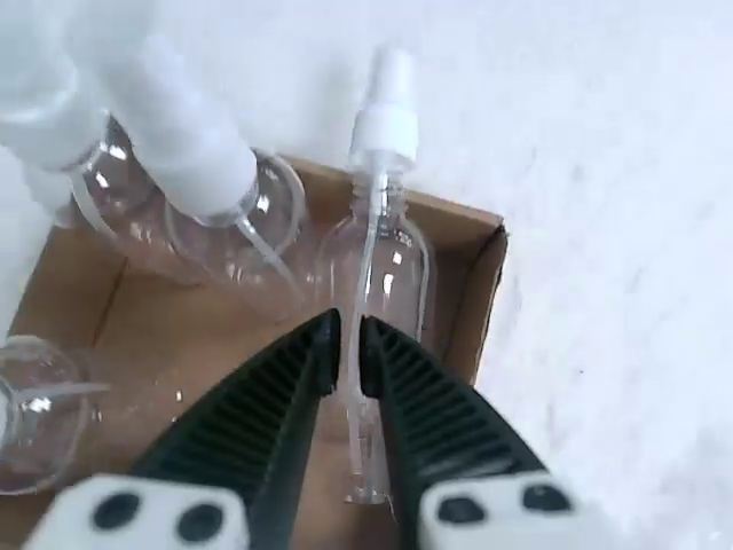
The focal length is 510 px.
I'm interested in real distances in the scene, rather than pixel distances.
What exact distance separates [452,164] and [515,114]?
4.4cm

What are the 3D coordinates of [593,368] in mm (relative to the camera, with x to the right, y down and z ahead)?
(96, 41, 231)

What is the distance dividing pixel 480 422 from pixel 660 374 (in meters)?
0.170

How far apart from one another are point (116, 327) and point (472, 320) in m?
0.162

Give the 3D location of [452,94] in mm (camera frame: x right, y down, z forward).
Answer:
(40, -96, 274)

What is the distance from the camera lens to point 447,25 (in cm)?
28.6

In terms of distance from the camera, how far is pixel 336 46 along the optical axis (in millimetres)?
285

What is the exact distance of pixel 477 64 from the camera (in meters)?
0.278

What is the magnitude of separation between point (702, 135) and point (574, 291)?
110 mm

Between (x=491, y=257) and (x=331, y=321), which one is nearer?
(x=331, y=321)

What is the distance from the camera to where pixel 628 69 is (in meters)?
0.275

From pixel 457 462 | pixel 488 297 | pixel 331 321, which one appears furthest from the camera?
pixel 488 297

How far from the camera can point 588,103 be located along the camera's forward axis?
0.269 meters

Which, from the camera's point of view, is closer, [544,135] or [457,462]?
[457,462]

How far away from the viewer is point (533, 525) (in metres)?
0.073

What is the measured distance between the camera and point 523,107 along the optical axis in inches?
10.61

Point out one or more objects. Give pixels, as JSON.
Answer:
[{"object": "capped bottle", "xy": [373, 252]}]

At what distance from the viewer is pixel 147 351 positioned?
237 mm
